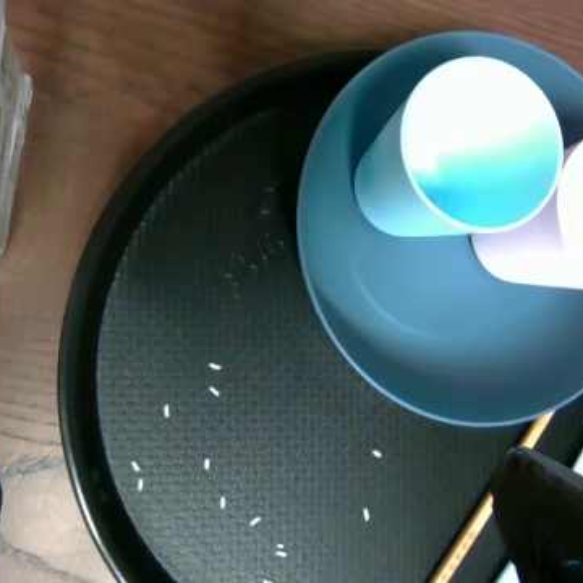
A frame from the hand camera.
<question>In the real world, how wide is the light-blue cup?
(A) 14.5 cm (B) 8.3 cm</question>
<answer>B</answer>
